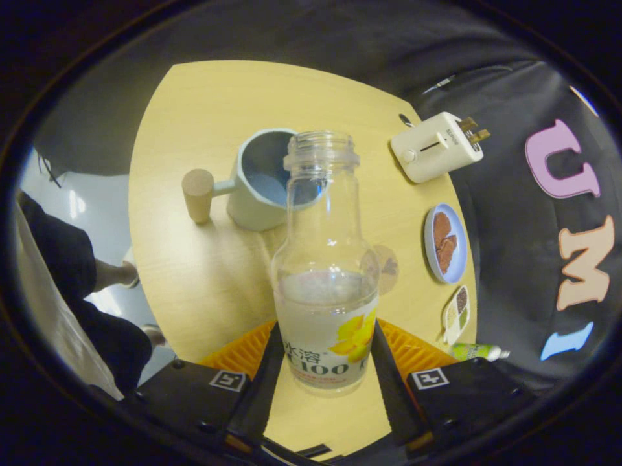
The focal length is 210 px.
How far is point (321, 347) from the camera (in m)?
0.099
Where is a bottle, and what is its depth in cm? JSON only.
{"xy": [324, 264], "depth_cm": 9.5}
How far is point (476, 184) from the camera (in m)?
0.683
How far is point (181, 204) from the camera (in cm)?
19.4
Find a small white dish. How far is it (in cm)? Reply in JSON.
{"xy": [451, 277], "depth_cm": 41.6}
